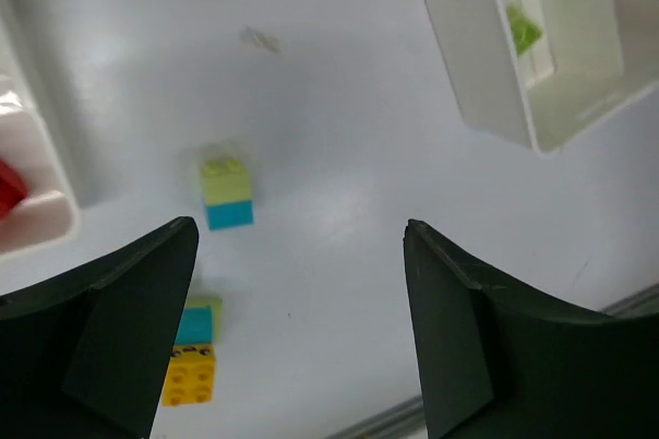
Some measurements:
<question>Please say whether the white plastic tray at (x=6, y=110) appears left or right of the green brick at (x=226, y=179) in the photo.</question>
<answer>left</answer>
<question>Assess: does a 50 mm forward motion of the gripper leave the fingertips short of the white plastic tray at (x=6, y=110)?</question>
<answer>yes</answer>
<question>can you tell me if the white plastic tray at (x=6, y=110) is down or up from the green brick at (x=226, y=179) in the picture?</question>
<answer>up</answer>
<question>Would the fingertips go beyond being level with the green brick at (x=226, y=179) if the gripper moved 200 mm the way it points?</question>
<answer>yes</answer>
